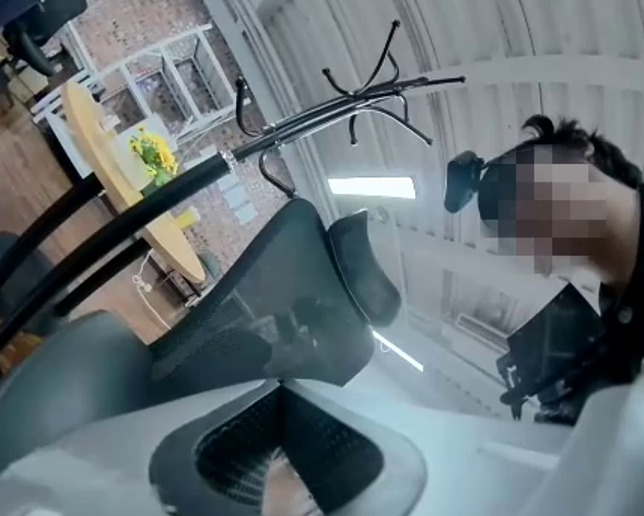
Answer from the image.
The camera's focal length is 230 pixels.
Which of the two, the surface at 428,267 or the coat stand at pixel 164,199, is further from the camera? the surface at 428,267
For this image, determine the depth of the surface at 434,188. ~204 cm
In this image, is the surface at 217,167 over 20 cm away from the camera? yes
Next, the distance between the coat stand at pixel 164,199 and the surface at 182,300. ~231 cm
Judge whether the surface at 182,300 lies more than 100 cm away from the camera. yes
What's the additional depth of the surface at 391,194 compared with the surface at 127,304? ~65 cm
